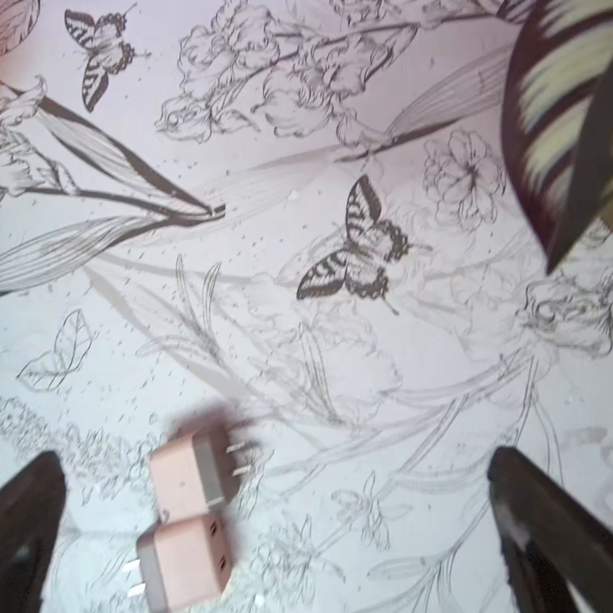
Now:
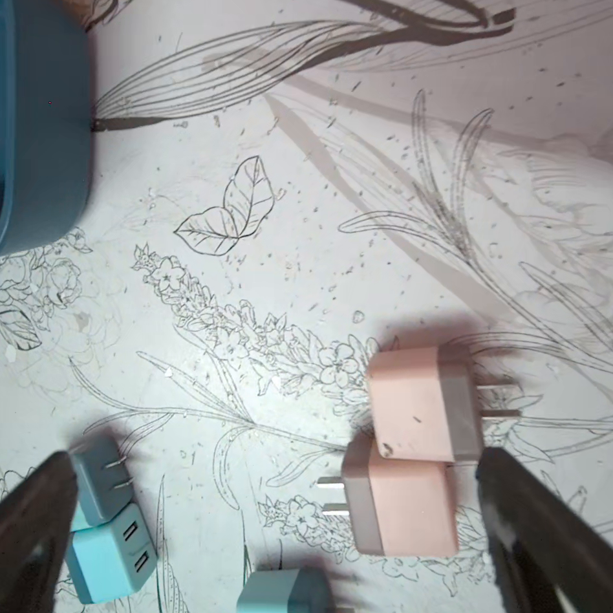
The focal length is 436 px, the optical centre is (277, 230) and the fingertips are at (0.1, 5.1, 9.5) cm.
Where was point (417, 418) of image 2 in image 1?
[182, 483]
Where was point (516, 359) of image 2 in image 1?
[255, 427]
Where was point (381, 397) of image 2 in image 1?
[158, 473]
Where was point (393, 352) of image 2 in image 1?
[174, 439]
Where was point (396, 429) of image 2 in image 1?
[170, 496]
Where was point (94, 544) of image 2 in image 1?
out of view
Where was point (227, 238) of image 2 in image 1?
[58, 375]
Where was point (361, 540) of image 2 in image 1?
[153, 603]
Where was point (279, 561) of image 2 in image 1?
out of view
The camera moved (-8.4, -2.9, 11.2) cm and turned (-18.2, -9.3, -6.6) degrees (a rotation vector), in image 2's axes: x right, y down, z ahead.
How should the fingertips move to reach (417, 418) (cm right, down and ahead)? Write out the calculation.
Match in image 1: (182, 483)
Lens distortion: small
Without the rotation = (182, 483) rotated by (18.2, 9.3, 6.6) degrees = (244, 312)
Parallax in x = 244 − 417 = -173 px
Pixels from centre = 244 − 277 = -33 px
Depth = (focal length × move right − pixels from centre × move ahead) / parallax = (436 × (-8.4) − (-33) × 11.2) / (-173) = (-3662.4 − (-369.6)) / (-173) = -3292.8 / (-173) = 19.0 cm
Right of the camera ≈ 6.1 cm
Down from the camera ≈ 7.7 cm
From the fingertips = (right, down, depth) − fingertips = (6.1, 7.7, 19.0) − (0.1, 5.1, 9.5) = (6.0, 2.6, 9.5) cm
Would the fingertips close on that exact spot? no
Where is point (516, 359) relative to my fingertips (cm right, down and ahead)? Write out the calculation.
Match in image 1: (255, 427)
Lens distortion: small
Without the rotation = (255, 427) rotated by (18.2, 9.3, 6.6) degrees = (312, 277)
Parallax in x = 312 − 516 = -204 px
Pixels from centre = 312 − 277 = 35 px
Depth = (focal length × move right − pixels from centre × move ahead) / parallax = (436 × (-8.4) − 35 × 11.2) / (-204) = (-3662.4 − 392) / (-204) = -4054.4 / (-204) = 19.9 cm
Right of the camera ≈ 10.9 cm
Down from the camera ≈ 5.5 cm
From the fingertips = (right, down, depth) − fingertips = (10.9, 5.5, 19.9) − (0.1, 5.1, 9.5) = (10.8, 0.4, 10.4) cm
Would the fingertips close on that exact spot? no
